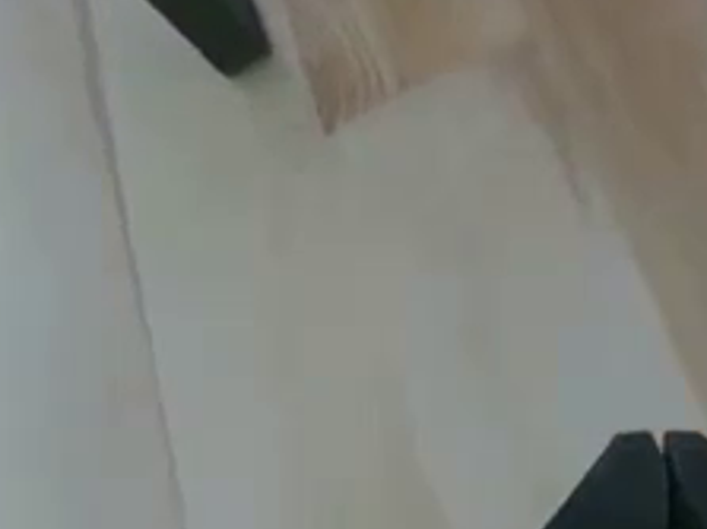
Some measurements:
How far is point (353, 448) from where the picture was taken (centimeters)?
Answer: Point (353, 448) appears at a camera distance of 17.0 cm.
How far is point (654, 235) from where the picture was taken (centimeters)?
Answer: Point (654, 235) appears at a camera distance of 16.1 cm.
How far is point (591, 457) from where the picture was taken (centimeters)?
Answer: Point (591, 457) appears at a camera distance of 15.1 cm.
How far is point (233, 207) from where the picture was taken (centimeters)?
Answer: Point (233, 207) appears at a camera distance of 20.4 cm.
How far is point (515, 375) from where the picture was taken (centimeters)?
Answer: Point (515, 375) appears at a camera distance of 16.3 cm.
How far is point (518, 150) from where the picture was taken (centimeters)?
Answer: Point (518, 150) appears at a camera distance of 18.0 cm.
